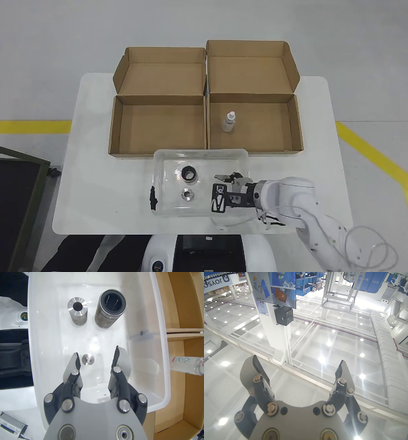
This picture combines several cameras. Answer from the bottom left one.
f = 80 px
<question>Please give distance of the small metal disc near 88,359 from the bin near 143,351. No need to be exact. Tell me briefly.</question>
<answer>I get 13 cm.</answer>
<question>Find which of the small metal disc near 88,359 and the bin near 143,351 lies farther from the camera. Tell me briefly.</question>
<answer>It's the small metal disc.</answer>
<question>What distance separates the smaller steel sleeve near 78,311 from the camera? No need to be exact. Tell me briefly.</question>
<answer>The camera is 15 cm from the smaller steel sleeve near 78,311.</answer>
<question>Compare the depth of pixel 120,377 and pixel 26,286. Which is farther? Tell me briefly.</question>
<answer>Pixel 26,286, by depth.</answer>
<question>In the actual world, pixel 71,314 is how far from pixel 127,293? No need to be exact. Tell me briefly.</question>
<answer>It comes to 15 cm.</answer>
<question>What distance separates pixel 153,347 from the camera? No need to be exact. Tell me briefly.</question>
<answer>Roughly 13 cm.</answer>
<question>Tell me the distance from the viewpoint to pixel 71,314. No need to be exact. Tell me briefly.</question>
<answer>That's 14 cm.</answer>
